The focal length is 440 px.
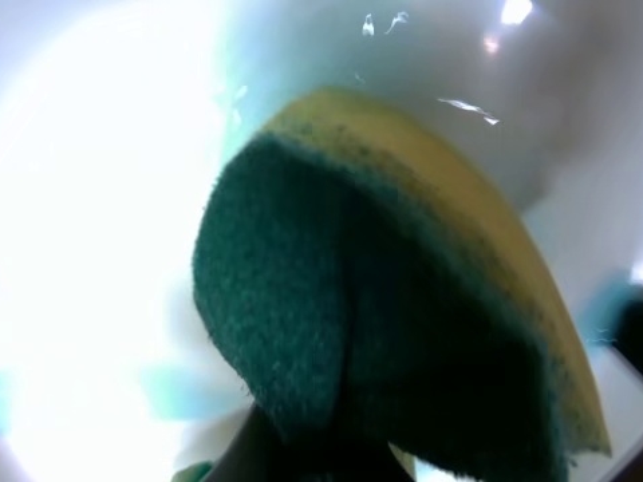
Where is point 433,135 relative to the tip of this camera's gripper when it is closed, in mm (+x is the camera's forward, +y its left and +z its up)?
(11, -30, 59)

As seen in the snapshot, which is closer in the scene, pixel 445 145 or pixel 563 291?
pixel 445 145

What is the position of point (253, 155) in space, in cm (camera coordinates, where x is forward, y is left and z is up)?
(8.6, 1.3, 1.7)

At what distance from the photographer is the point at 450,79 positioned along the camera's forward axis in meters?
0.101

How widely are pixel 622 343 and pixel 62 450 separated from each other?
15.2 cm

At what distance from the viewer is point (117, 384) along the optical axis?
0.321ft

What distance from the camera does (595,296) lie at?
0.133 m

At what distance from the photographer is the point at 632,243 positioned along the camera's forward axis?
12.5 cm

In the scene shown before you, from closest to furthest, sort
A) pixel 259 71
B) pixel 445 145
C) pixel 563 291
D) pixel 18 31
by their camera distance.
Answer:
pixel 18 31, pixel 259 71, pixel 445 145, pixel 563 291

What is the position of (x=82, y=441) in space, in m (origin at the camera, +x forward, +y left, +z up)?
(0.103, 0.058, -0.048)

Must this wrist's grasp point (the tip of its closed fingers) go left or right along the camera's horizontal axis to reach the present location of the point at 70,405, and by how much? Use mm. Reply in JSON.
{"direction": "left", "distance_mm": 55}

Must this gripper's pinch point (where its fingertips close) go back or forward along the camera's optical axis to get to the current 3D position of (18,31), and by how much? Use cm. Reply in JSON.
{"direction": "back", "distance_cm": 3.0}

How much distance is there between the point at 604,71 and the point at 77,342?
132 mm

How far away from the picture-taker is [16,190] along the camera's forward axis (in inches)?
2.95

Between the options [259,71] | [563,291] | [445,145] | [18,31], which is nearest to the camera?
[18,31]

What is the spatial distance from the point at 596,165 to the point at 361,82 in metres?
0.066

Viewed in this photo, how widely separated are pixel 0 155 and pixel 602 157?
13.2cm

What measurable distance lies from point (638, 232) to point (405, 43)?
86 mm

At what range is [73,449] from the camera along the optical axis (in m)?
0.103

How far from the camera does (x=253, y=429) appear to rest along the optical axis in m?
0.067

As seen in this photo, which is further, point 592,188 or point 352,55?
point 592,188

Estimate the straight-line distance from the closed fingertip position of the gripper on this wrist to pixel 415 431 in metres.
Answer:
0.031

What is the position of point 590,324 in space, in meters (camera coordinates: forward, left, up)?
(0.135, -0.083, -0.026)

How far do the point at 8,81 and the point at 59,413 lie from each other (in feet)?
0.238

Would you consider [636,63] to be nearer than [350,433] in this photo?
No

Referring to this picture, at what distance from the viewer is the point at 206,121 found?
3.38 inches

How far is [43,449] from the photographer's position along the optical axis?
10.1 cm
